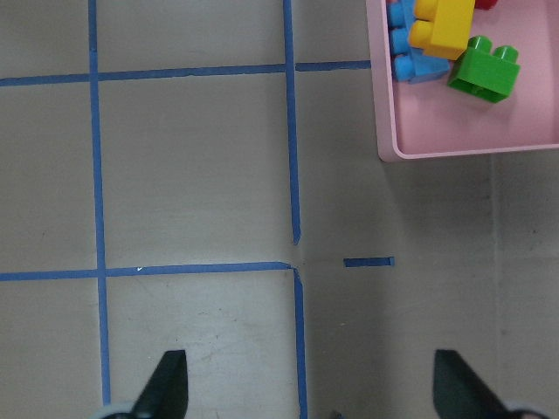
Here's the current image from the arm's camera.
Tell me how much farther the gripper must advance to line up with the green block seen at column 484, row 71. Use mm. roughly 312 mm
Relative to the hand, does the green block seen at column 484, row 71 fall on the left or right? right
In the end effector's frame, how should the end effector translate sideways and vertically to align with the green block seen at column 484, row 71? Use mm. 210 mm right, then 179 mm up
